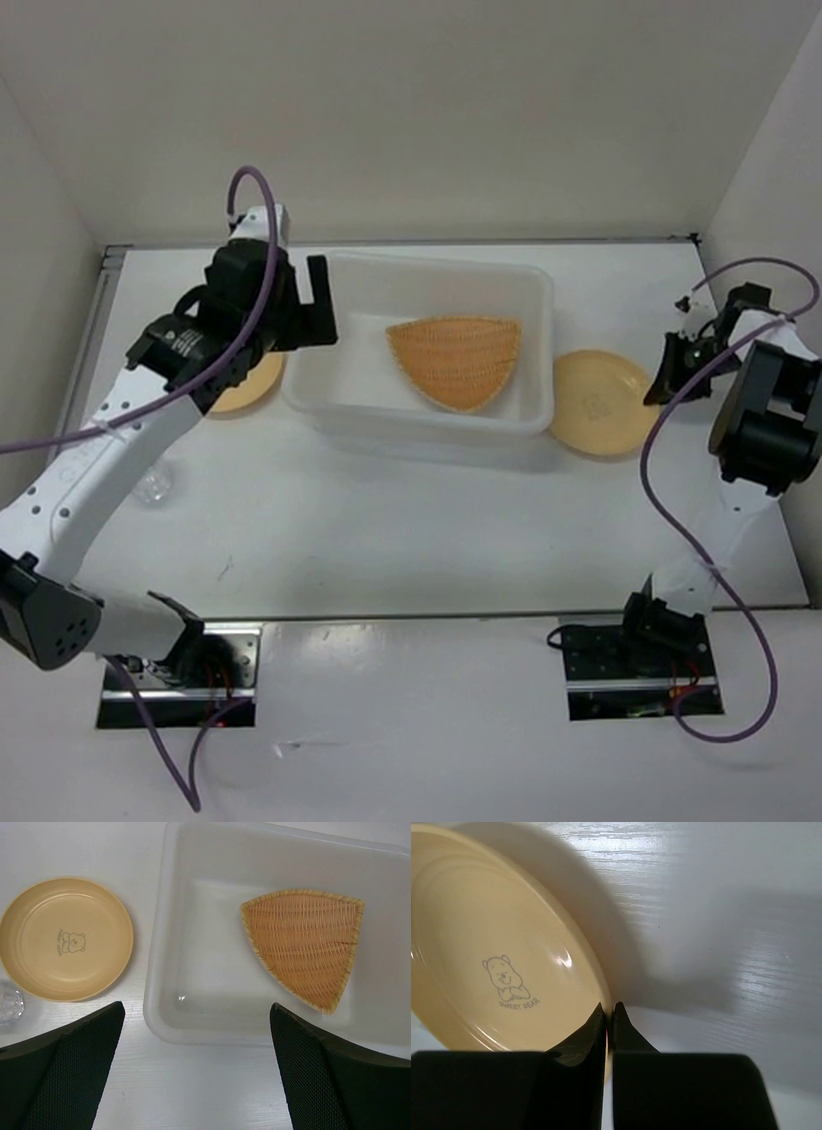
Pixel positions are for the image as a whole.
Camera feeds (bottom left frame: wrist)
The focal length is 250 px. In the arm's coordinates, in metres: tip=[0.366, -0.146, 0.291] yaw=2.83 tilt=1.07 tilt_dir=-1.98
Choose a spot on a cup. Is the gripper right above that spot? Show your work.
Cup: at (10, 1003)
Spot straight below the gripper: (174, 1017)
Gap right in the picture ≈ -0.252 m
Gap up in the picture ≈ 0.018 m
Picture right, in the arm's axes = (cos(yaw), sin(yaw)) = (cos(2.83), sin(2.83)) = (-0.952, 0.307)
Picture up, in the arm's axes = (-sin(yaw), cos(yaw)) = (-0.307, -0.952)
Move = gap right × picture right + gap up × picture up = -0.252 × (-0.952, 0.307) + 0.018 × (-0.307, -0.952) = (0.234, -0.095) m
New position = tip + move = (0.366, -0.146) + (0.234, -0.095) = (0.600, -0.241) m
Length of the move = √(0.234² + (-0.095)²) = 0.253 m
Lined up (within 0.02 m)? 0.253 ≥ 0.02, so no
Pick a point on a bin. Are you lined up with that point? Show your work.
Bin: at (162, 950)
Spot straight below the gripper: (174, 1017)
Gap right in the picture ≈ -0.022 m
Gap up in the picture ≈ 0.079 m
Picture right, in the arm's axes = (cos(yaw), sin(yaw)) = (cos(2.83), sin(2.83)) = (-0.952, 0.307)
Picture up, in the arm's axes = (-sin(yaw), cos(yaw)) = (-0.307, -0.952)
Move = gap right × picture right + gap up × picture up = -0.022 × (-0.952, 0.307) + 0.079 × (-0.307, -0.952) = (-0.003, -0.082) m
New position = tip + move = (0.366, -0.146) + (-0.003, -0.082) = (0.363, -0.228) m
Length of the move = √((-0.003)² + (-0.082)²) = 0.082 m
Lined up (within 0.02 m)? 0.082 ≥ 0.02, so no
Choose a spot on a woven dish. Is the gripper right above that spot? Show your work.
Woven dish: at (305, 944)
Spot straight below the gripper: (174, 1017)
Gap right in the picture ≈ 0.218 m
Gap up in the picture ≈ 0.124 m
Picture right, in the arm's axes = (cos(yaw), sin(yaw)) = (cos(2.83), sin(2.83)) = (-0.952, 0.307)
Picture up, in the arm's axes = (-sin(yaw), cos(yaw)) = (-0.307, -0.952)
Move = gap right × picture right + gap up × picture up = 0.218 × (-0.952, 0.307) + 0.124 × (-0.307, -0.952) = (-0.246, -0.051) m
New position = tip + move = (0.366, -0.146) + (-0.246, -0.051) = (0.120, -0.197) m
Length of the move = √((-0.246)² + (-0.051)²) = 0.251 m
Lined up (within 0.02 m)? 0.251 ≥ 0.02, so no
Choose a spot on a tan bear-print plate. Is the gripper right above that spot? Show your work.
Tan bear-print plate: at (66, 947)
Spot straight below the gripper: (174, 1017)
Gap right in the picture ≈ -0.177 m
Gap up in the picture ≈ 0.109 m
Picture right, in the arm's axes = (cos(yaw), sin(yaw)) = (cos(2.83), sin(2.83)) = (-0.952, 0.307)
Picture up, in the arm's axes = (-sin(yaw), cos(yaw)) = (-0.307, -0.952)
Move = gap right × picture right + gap up × picture up = -0.177 × (-0.952, 0.307) + 0.109 × (-0.307, -0.952) = (0.135, -0.158) m
New position = tip + move = (0.366, -0.146) + (0.135, -0.158) = (0.501, -0.304) m
Length of the move = √(0.135² + (-0.158)²) = 0.208 m
Lined up (within 0.02 m)? 0.208 ≥ 0.02, so no
